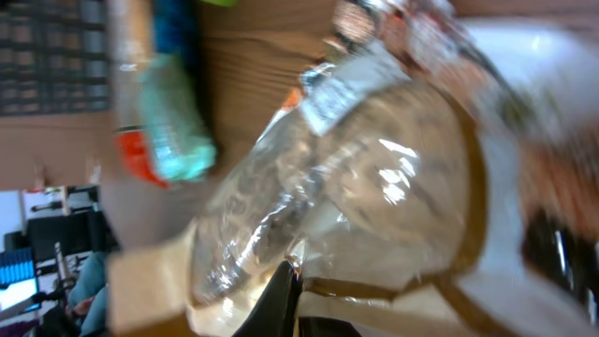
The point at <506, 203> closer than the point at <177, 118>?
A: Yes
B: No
A: Yes
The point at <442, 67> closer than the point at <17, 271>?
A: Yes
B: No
A: Yes
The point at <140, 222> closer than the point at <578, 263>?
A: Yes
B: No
B: No
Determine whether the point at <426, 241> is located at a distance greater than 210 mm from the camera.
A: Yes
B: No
B: No
